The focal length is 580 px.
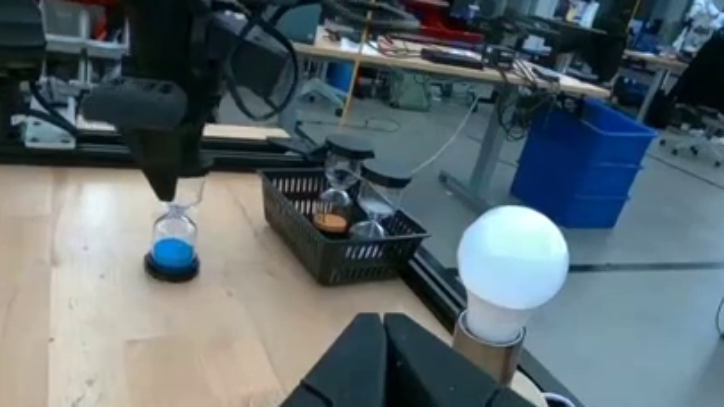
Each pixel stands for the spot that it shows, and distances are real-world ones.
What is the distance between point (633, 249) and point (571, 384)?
1505 millimetres

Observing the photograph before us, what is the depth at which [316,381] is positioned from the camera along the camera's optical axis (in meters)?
0.074

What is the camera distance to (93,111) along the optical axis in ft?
1.115

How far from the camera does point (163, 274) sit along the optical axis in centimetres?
46.1

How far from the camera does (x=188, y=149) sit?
17.34 inches

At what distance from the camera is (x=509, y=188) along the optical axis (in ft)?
11.644

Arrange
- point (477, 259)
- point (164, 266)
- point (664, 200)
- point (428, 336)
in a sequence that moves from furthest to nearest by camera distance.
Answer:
point (664, 200), point (164, 266), point (477, 259), point (428, 336)

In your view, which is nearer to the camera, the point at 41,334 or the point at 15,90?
the point at 41,334

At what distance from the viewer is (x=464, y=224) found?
9.820 ft

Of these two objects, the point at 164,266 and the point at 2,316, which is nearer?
the point at 2,316

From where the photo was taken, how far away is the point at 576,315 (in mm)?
2393

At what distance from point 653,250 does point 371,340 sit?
3515mm

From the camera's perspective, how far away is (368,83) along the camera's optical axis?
446.5 centimetres

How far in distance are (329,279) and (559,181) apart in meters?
2.948

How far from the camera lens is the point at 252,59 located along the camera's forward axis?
40.0 centimetres

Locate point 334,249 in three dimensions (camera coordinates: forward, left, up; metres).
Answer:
(0.492, 0.024, -0.039)

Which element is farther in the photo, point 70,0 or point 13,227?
point 70,0

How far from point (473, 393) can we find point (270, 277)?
0.441 m

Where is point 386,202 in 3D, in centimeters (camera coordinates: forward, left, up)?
(53.4, -2.1, 0.0)

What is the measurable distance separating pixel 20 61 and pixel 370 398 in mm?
614

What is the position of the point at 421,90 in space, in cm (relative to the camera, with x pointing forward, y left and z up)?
(461.3, -45.6, 87.9)

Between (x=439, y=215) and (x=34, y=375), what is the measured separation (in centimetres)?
278.0

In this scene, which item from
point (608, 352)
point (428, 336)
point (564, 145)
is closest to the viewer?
point (428, 336)
